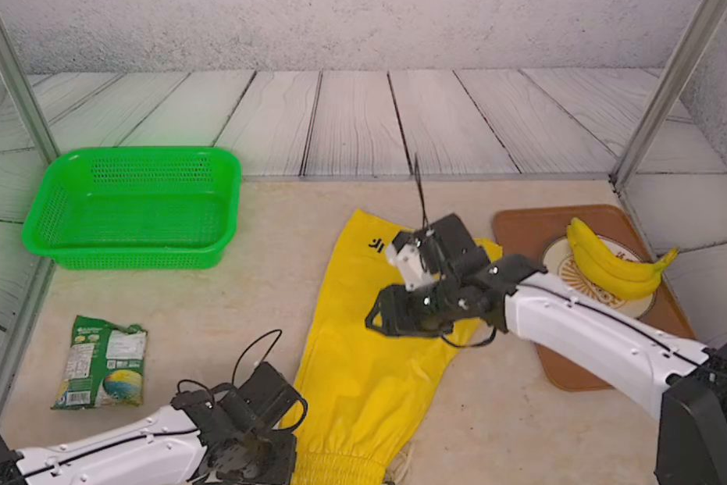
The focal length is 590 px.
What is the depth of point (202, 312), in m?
1.031
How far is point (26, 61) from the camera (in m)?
1.060
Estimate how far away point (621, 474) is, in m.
0.850
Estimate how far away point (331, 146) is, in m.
1.208
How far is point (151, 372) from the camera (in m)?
0.958
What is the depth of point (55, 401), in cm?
91.0
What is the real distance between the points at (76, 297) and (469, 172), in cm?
82.7
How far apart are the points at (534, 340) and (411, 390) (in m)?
0.305
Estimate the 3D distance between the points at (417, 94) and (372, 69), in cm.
10.3
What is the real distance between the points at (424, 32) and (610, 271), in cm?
52.1
